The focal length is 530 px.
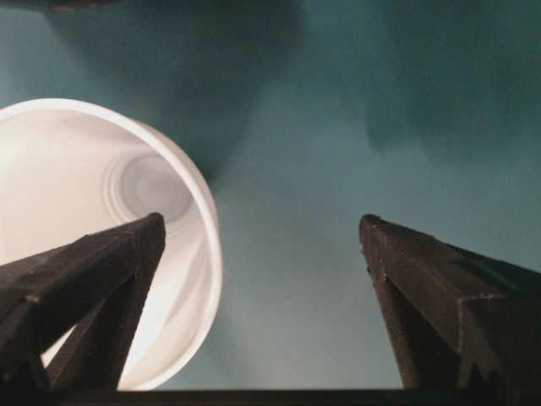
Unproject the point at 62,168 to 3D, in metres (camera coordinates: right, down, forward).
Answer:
(-0.072, -0.019, 0.172)

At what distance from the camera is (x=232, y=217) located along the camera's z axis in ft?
0.68

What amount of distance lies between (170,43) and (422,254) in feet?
0.45

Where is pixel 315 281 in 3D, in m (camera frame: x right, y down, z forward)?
(0.014, 0.021, 0.213)

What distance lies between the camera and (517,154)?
0.19 metres

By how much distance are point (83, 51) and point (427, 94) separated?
125 millimetres

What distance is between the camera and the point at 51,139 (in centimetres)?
15.5

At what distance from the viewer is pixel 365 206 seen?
7.97 inches

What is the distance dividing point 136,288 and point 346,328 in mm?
127

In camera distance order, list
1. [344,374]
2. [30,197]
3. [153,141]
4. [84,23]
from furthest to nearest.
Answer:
[344,374], [84,23], [30,197], [153,141]

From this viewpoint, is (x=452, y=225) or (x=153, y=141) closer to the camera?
(x=153, y=141)

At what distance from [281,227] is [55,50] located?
10.6cm

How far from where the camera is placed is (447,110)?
19.0cm

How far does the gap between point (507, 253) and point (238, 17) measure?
0.441 ft

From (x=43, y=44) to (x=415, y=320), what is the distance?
166mm

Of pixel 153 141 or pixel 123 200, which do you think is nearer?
pixel 153 141

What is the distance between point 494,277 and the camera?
7.7 centimetres

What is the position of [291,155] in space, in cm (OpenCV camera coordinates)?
(0.4, -2.7, 19.8)

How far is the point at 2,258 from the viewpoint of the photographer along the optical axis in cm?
16.0

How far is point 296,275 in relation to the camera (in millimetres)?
213

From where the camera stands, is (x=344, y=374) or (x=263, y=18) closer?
(x=263, y=18)

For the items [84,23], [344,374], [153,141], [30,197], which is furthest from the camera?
[344,374]

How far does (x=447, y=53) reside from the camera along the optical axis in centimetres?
18.4
